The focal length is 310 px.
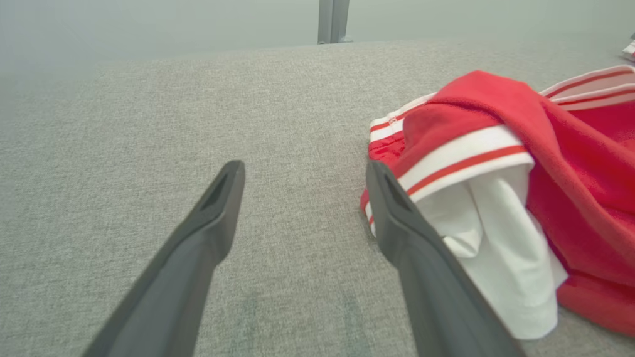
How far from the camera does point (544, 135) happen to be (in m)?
0.123

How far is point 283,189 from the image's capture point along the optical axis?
0.195 metres

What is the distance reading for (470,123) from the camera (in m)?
0.128

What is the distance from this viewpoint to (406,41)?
385mm

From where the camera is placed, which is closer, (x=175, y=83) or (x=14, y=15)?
(x=175, y=83)

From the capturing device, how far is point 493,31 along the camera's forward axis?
80.0 centimetres

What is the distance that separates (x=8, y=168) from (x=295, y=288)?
0.735 feet

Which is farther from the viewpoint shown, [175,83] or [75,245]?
[175,83]

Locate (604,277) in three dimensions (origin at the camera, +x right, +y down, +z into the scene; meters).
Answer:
(0.130, 0.045, 0.145)

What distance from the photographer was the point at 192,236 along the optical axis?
0.239ft

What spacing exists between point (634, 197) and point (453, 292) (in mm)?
160

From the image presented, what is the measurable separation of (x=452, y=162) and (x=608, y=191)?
0.105 meters

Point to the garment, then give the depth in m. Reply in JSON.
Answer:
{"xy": [585, 189], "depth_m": 0.120}

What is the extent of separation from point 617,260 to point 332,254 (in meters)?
0.125

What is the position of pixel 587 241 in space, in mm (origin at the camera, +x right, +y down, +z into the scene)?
(119, 28, 140)

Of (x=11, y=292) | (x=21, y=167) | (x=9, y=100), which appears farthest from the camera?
(x=9, y=100)

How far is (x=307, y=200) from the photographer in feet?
0.627

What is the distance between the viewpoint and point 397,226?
0.081 metres
